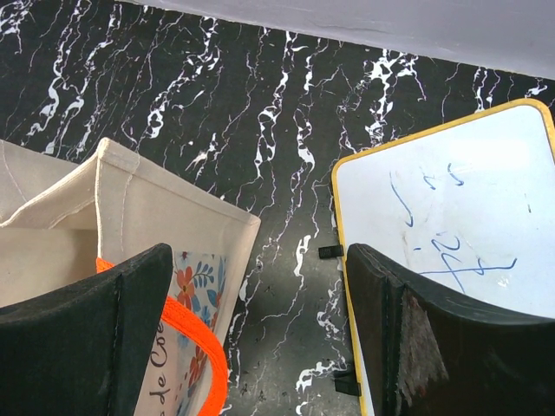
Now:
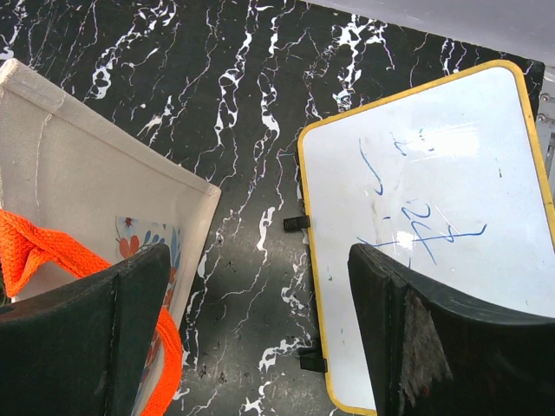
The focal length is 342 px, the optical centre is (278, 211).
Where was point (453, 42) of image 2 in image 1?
[486, 70]
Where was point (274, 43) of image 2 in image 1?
[309, 81]
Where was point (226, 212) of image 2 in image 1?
[265, 240]
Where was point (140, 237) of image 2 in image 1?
[193, 268]
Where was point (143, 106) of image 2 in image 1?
[191, 143]
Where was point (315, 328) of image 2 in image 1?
[349, 351]
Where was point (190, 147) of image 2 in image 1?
[232, 180]
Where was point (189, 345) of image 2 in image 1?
[231, 363]
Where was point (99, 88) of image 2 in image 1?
[153, 129]
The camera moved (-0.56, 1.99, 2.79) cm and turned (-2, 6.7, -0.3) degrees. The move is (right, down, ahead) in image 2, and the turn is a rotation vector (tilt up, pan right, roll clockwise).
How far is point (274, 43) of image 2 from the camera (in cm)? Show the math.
In image 1: (309, 81)
Lens distortion: small
Corrected for the turn = (309, 81) rotated by (2, -6.7, 0.3) degrees = (270, 68)
Parallax in y = 68 - 43 = 25 px
Pixels from centre = 68 - 211 = -143 px
Depth = (focal length × move down - pixels from centre × move ahead) / parallax = (342 × 1.99 - (-143) × 2.79) / 25 = (680.58 - (-398.97)) / 25 = 1079.55 / 25 = 43.2 cm
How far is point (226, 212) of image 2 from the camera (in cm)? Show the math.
In image 1: (265, 240)
Lens distortion: small
Corrected for the turn = (265, 240) rotated by (2, -6.7, 0.3) degrees = (225, 228)
Parallax in y = 228 - 212 = 16 px
Pixels from centre = 228 - 211 = 17 px
Depth = (focal length × move down - pixels from centre × move ahead) / parallax = (342 × 1.99 - 17 × 2.79) / 16 = (680.58 - 47.43) / 16 = 633.15 / 16 = 39.6 cm
